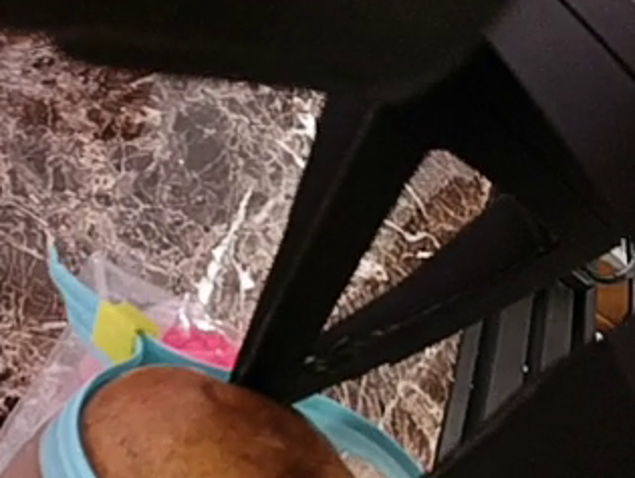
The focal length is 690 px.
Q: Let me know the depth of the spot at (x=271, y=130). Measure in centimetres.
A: 33.1 cm
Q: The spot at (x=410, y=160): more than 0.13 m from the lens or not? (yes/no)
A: no
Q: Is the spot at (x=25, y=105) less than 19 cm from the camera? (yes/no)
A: no
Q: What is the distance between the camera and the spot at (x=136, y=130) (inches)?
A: 11.5 in
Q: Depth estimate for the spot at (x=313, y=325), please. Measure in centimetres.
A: 11.4 cm
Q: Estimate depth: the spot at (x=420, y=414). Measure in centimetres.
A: 27.9 cm
